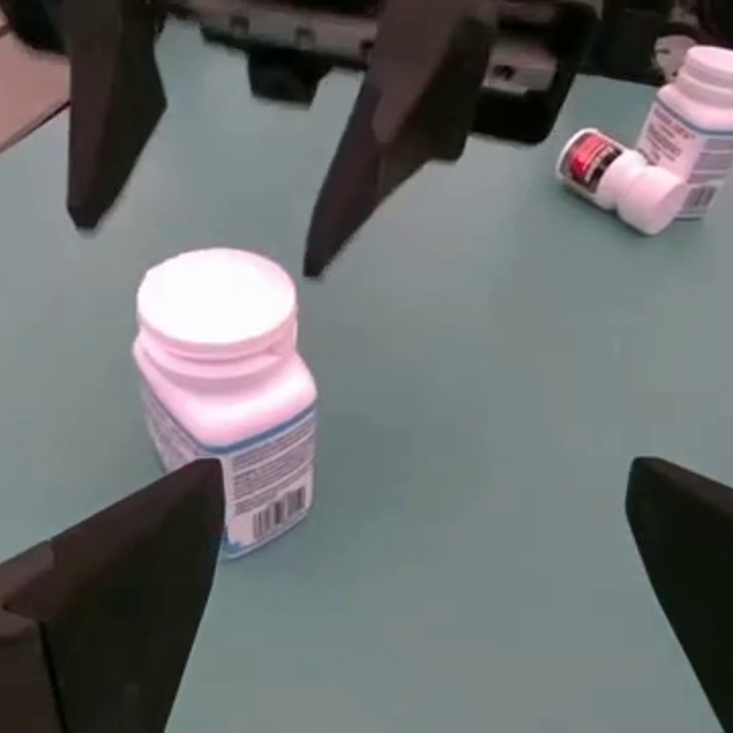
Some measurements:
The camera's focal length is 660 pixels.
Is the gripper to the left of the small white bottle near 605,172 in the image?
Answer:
yes
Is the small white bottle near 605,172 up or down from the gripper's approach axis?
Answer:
up
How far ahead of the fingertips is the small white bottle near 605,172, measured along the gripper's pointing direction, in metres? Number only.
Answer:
0.283
